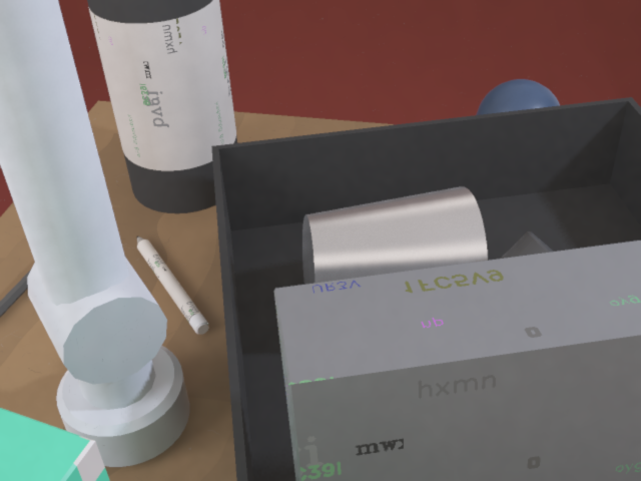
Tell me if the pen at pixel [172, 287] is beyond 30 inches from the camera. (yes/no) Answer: no
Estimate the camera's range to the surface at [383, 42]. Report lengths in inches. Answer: ~98.4 inches
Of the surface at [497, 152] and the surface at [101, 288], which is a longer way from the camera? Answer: the surface at [497, 152]
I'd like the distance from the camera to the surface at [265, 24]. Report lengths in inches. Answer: ~103.7 inches
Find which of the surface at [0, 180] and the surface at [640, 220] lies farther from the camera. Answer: the surface at [0, 180]
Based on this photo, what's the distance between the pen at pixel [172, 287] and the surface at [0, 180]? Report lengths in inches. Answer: ~64.4 inches
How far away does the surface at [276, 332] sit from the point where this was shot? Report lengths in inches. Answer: ~20.4 inches
